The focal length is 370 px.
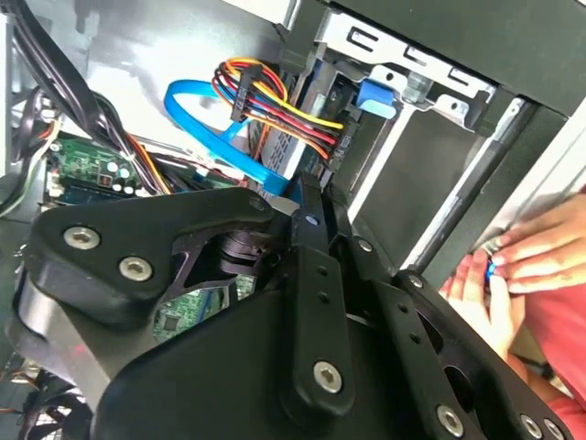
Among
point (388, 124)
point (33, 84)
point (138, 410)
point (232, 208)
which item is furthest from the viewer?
point (33, 84)

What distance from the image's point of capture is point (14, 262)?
29.2 cm

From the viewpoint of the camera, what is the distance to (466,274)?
43.8 cm

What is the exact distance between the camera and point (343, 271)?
118 mm

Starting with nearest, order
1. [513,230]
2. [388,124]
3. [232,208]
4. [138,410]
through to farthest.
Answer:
[138,410], [232,208], [388,124], [513,230]

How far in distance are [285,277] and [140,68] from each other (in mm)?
253

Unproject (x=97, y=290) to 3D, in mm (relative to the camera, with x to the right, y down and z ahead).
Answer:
(-34, 13, 63)

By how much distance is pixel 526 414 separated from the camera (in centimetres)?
7.9

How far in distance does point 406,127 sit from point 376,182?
0.048 metres

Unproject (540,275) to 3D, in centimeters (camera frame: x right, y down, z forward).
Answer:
(27.1, 6.2, 39.0)

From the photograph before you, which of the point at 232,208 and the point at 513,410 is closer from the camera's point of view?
the point at 513,410

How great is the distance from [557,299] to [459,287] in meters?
0.344

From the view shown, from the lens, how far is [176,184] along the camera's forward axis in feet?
0.866

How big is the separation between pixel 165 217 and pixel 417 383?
65mm

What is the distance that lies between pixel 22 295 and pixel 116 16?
10.05 inches

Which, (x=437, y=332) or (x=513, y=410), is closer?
(x=513, y=410)

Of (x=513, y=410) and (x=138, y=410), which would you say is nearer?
(x=138, y=410)

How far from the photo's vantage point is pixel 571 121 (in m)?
0.368

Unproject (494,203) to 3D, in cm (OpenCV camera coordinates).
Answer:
(10.0, -0.8, 17.8)

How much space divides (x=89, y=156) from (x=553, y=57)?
30.4 centimetres

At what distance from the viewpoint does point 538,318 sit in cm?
67.7

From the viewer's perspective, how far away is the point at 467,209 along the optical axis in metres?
0.179

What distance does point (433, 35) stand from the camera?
0.132 meters
